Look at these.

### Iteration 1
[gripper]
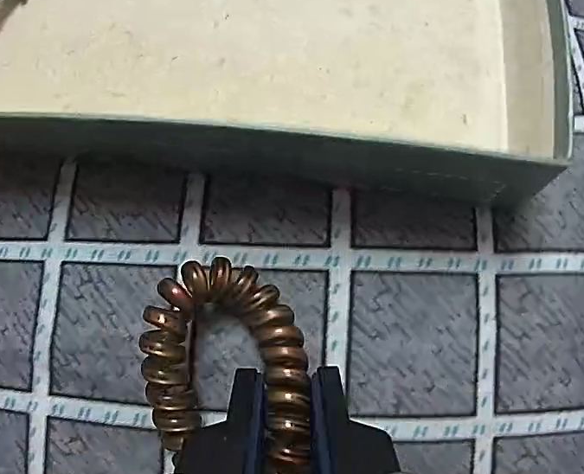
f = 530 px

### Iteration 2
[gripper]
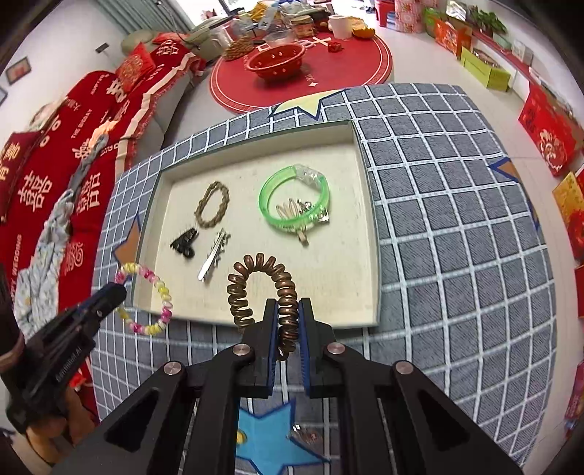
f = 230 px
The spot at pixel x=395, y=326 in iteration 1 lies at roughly 13 centimetres from the camera.
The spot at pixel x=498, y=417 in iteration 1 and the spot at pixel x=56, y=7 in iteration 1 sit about 19 centimetres from each other.
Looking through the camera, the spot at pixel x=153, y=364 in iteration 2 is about 24 centimetres away.
